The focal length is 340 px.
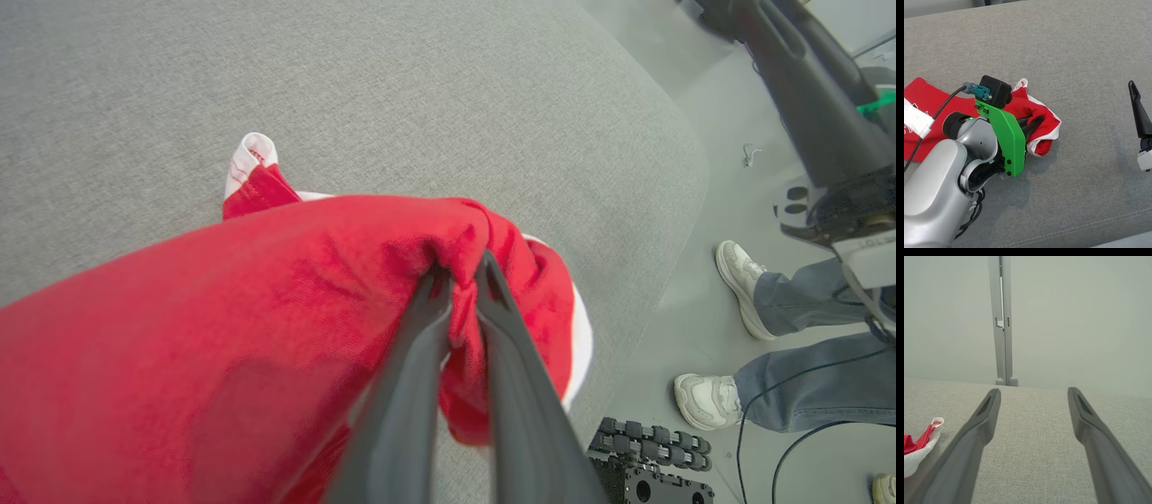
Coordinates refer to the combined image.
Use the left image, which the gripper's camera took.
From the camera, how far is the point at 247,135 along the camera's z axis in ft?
0.561

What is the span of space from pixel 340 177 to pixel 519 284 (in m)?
0.133

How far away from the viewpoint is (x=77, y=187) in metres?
0.145

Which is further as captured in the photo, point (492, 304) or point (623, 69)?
point (623, 69)

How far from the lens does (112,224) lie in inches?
5.74

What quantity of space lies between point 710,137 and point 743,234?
375 millimetres

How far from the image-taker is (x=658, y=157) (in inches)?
14.25

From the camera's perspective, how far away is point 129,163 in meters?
0.158

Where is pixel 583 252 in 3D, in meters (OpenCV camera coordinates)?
(0.105, 0.008, 0.263)

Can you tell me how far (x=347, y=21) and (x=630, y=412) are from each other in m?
0.733

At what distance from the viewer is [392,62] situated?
253 mm

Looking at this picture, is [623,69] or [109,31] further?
[623,69]

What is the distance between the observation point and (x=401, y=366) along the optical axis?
66mm

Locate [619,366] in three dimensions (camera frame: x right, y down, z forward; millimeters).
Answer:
(132, 97, 260)

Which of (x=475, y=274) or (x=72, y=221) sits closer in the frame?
(x=475, y=274)

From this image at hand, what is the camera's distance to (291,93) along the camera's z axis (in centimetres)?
20.8

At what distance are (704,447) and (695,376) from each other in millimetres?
303
